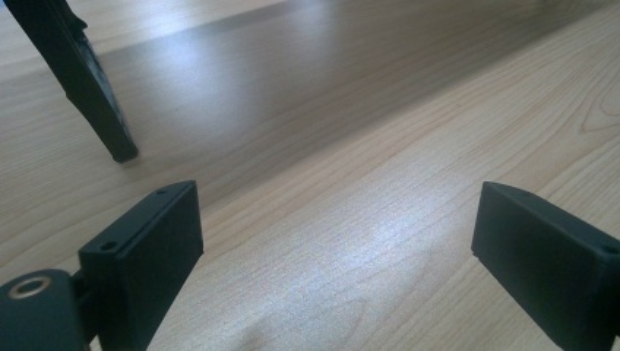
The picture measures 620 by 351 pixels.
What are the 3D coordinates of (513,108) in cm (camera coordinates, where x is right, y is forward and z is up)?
(13.9, 21.4, 4.5)

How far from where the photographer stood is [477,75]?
24.2 centimetres

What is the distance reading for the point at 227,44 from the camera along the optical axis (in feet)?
0.946

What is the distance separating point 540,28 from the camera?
0.291 m

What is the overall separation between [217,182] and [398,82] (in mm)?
152

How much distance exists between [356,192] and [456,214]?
0.170ft

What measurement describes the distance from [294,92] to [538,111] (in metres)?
0.167

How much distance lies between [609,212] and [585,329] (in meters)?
0.136

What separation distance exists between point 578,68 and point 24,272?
378mm

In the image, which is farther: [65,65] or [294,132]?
[294,132]

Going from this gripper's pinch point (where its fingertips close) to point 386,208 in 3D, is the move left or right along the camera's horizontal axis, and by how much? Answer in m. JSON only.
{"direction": "right", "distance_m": 0.030}

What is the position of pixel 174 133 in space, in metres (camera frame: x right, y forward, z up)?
(-0.089, 0.208, 0.028)

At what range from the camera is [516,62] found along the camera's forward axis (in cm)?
25.4

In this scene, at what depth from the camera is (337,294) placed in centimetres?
13.5

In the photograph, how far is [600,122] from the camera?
20.2 cm

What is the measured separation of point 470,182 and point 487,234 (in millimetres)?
98

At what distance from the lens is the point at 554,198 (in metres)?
0.164

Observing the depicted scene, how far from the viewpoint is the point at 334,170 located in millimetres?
182

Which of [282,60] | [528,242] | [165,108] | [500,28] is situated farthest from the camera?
[500,28]

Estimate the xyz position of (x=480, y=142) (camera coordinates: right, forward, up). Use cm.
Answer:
(10.5, 19.4, 2.0)

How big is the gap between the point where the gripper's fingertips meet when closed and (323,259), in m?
0.045

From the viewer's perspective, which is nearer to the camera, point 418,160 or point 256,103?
point 418,160

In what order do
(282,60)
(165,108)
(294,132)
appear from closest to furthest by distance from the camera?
(294,132) < (165,108) < (282,60)

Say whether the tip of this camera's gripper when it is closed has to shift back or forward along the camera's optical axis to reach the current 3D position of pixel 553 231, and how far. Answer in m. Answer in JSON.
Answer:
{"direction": "back", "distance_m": 0.048}

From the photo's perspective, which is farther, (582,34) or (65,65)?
(582,34)

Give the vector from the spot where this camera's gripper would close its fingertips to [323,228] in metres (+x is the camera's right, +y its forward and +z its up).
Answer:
(-0.003, 0.044, -0.019)

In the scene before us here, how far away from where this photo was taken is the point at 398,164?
18.4cm
